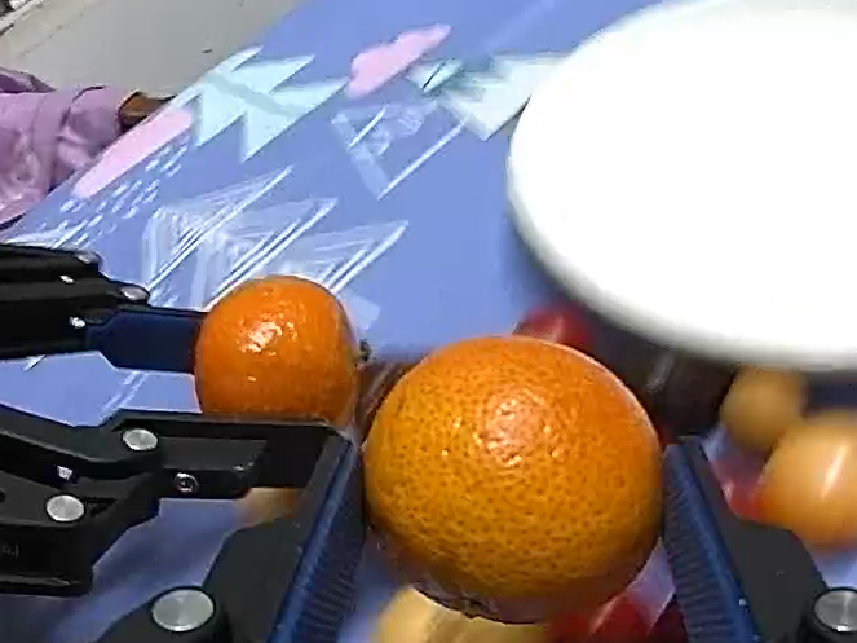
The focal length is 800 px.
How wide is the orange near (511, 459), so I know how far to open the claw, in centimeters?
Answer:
approx. 4.3 cm
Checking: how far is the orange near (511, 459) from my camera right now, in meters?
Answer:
approx. 0.102 m
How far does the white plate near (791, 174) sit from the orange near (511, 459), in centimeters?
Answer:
approx. 26.1 cm
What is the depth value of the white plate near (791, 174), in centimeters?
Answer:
approx. 32.5 cm
